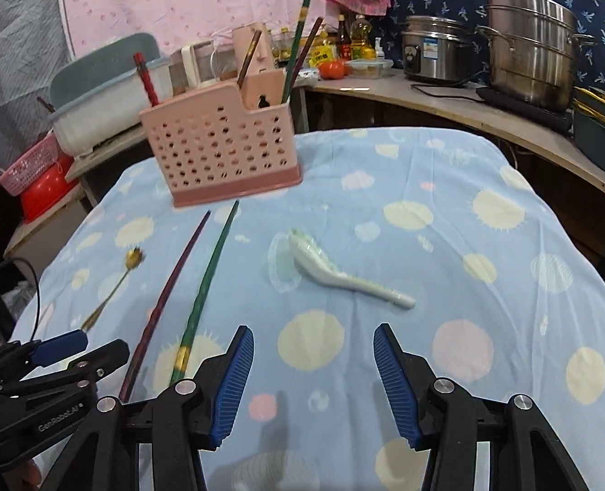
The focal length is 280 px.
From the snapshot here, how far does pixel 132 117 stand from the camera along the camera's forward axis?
0.651 meters

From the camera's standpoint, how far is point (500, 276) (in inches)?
7.57

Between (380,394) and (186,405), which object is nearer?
(186,405)

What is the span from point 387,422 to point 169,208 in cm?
37.0

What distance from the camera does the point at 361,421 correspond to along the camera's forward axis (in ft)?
0.448

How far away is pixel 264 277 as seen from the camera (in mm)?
240

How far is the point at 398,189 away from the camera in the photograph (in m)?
0.311

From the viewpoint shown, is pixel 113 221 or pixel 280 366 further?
pixel 113 221

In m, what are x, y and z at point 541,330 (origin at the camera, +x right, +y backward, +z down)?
(0.178, -0.147, 0.060)

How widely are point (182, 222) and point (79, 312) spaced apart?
0.171 metres

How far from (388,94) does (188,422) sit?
78.0cm

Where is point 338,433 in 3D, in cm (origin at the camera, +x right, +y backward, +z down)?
(2.0, -13.4, 10.6)

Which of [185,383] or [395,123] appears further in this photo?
[395,123]

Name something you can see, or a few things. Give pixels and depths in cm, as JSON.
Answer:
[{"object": "gold spoon", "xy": [118, 282], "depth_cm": 26.6}, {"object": "curved counter", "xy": [470, 107], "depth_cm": 54.5}, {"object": "rice cooker", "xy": [436, 50], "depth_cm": 67.7}, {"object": "green chopstick", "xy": [204, 289], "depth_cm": 23.5}, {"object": "dark red chopstick", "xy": [165, 293], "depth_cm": 24.1}, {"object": "pink perforated utensil holder", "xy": [225, 150], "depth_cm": 31.7}]

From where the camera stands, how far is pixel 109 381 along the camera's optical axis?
0.174 meters

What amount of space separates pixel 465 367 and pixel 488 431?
10.8 centimetres

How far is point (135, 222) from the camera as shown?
0.353 m

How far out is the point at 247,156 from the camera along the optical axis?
32.5 cm
